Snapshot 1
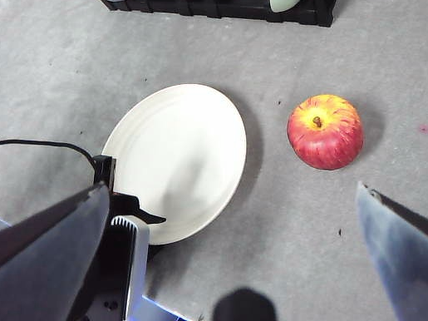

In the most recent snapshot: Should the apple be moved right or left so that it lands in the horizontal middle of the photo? Left.
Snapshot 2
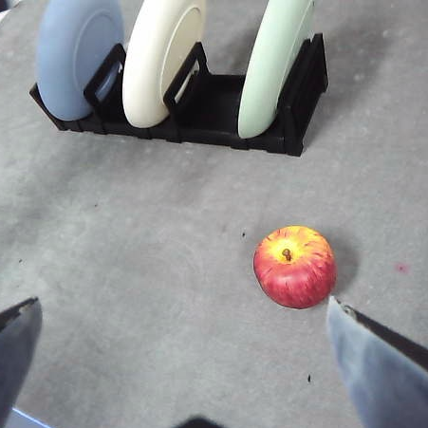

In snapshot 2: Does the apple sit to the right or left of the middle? Right.
